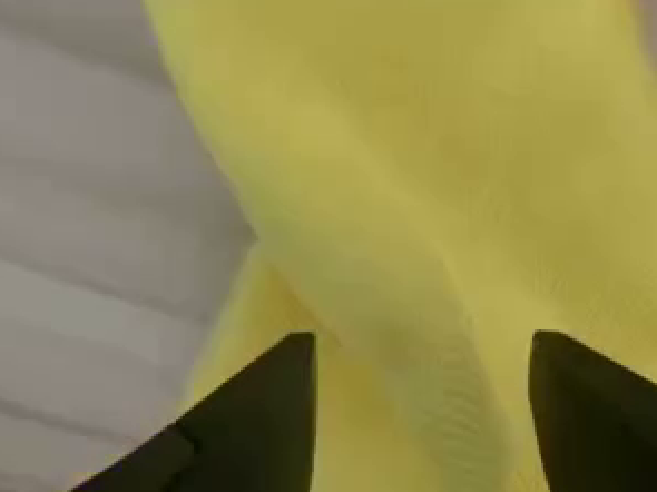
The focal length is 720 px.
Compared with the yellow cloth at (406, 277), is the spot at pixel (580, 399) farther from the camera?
No.
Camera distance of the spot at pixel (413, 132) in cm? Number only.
16.8
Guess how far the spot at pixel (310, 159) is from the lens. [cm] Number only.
16.7
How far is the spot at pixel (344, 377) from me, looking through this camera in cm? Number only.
17.2
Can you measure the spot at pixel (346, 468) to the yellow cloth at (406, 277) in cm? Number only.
5.0
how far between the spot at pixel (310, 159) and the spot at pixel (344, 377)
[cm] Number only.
5.2
